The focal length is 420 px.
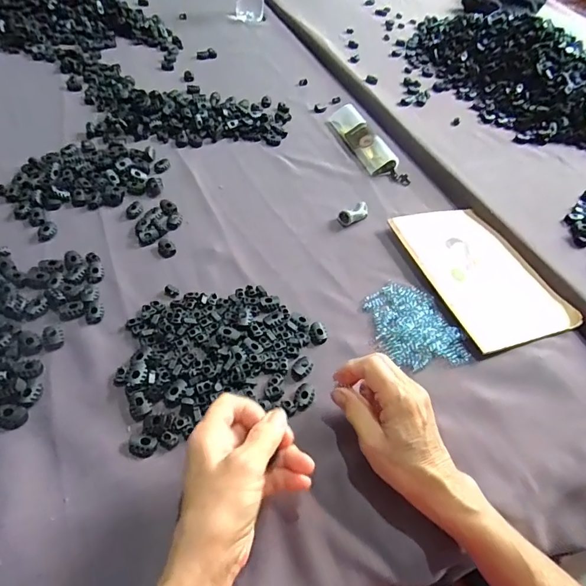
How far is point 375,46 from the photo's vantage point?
903mm

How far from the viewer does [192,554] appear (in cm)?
22.8

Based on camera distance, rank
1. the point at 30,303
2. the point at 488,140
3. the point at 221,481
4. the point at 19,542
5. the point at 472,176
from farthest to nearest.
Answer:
the point at 488,140, the point at 472,176, the point at 30,303, the point at 19,542, the point at 221,481

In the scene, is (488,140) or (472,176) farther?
(488,140)

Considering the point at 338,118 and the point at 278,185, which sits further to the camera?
the point at 338,118

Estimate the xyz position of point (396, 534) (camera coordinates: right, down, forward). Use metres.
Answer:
(0.080, 0.187, 0.327)

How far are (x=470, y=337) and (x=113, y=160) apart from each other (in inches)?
19.19

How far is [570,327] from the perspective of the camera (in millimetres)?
475

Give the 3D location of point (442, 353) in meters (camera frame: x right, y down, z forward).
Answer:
(0.155, 0.063, 0.437)

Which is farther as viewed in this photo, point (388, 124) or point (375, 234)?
point (388, 124)

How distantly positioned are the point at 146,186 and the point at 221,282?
186 mm

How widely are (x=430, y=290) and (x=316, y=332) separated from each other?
0.154 meters

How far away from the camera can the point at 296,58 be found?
85.2 cm

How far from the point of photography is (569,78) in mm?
779

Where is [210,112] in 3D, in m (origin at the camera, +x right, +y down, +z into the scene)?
(-0.128, -0.281, 0.656)

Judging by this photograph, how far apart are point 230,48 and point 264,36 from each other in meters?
0.104

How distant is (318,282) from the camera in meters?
0.485

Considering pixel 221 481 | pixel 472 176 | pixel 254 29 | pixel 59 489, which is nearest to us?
pixel 221 481

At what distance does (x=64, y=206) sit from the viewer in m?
0.506

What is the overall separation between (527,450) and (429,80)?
2.384 ft

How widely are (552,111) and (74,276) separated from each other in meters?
0.810

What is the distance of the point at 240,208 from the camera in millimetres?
550

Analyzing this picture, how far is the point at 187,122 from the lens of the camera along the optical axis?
63.7 centimetres
